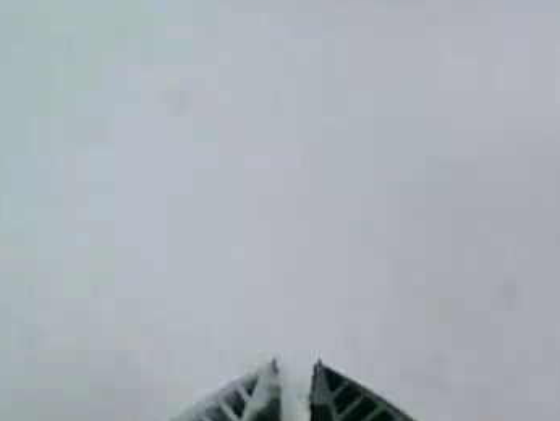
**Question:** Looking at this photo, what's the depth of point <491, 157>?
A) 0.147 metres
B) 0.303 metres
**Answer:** B)

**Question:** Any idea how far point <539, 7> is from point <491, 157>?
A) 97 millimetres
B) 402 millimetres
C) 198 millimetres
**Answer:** A)

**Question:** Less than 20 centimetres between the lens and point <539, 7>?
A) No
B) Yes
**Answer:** A)

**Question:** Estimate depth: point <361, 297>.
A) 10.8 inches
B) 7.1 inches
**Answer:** A)

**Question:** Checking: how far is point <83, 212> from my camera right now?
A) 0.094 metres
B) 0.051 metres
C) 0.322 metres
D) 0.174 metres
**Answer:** C)

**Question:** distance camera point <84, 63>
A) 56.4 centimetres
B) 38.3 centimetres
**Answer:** B)

